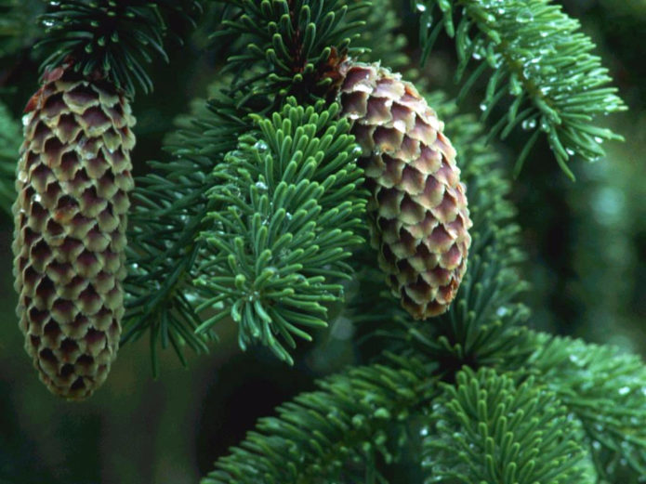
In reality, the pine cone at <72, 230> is 31 mm wide.
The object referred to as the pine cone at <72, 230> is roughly 93 mm long.
